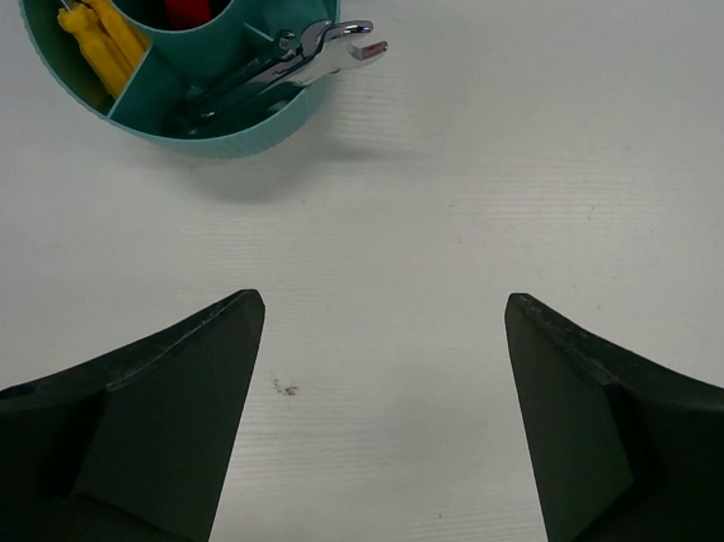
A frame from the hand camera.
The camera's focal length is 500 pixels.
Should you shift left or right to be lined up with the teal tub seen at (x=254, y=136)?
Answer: Left.
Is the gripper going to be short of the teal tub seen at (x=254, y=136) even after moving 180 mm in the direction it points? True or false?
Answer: False.
